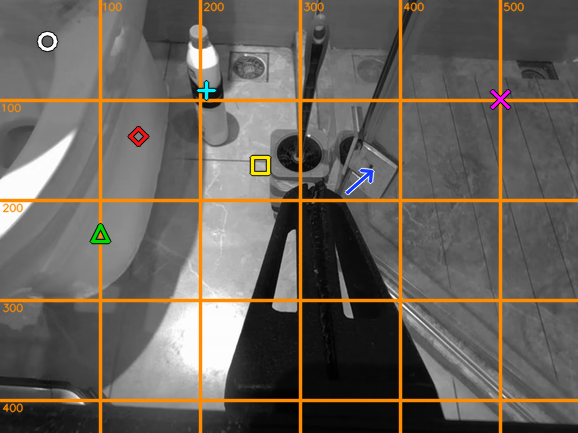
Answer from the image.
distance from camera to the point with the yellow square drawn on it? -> 82.7 cm
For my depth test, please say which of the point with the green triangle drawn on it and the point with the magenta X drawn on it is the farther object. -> the point with the green triangle drawn on it
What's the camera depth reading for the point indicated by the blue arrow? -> 49.3 cm
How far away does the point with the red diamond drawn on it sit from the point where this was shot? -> 68.3 cm
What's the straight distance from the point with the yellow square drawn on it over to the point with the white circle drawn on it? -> 43.8 cm
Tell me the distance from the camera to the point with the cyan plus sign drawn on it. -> 68.7 cm
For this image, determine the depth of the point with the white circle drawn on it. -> 49.7 cm
